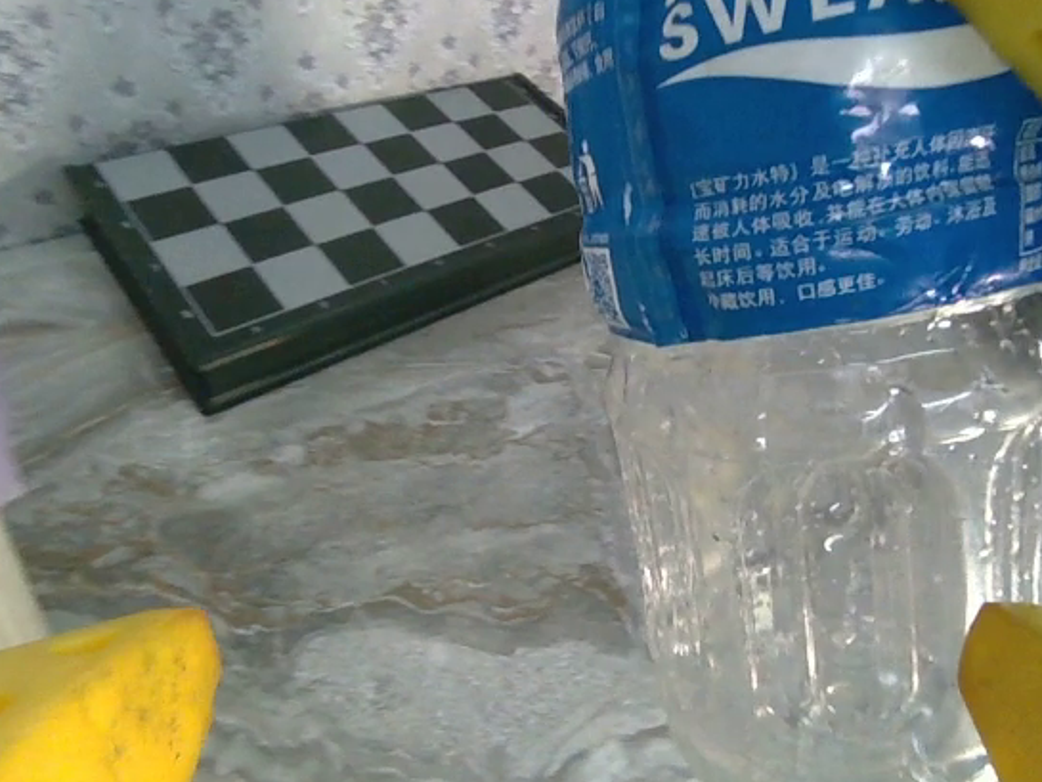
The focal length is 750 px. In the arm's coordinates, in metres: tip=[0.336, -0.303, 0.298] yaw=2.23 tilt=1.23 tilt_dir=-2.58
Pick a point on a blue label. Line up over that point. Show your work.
Blue label: pixel (807, 153)
Where the gripper would land: below the image
Error right in the image ~ 0.010 m
Error up in the image ~ 0.031 m
Image right, in the arm's axes = (cos(yaw), sin(yaw)) = (cos(2.23), sin(2.23)) = (-0.612, 0.790)
Image up, in the arm's axes = (-sin(yaw), cos(yaw)) = (-0.790, -0.612)
Move = error right * image right + error up * image up = 0.010 * (-0.612, 0.790) + 0.031 * (-0.790, -0.612) = (-0.031, -0.011) m
Target = tip + move = (0.336, -0.303) + (-0.031, -0.011) = (0.305, -0.314) m
Length of the move = sqrt((-0.031)**2 + (-0.011)**2) = 0.033 m
Lined up already (within 0.02 m)? 0.033 >= 0.02, so no
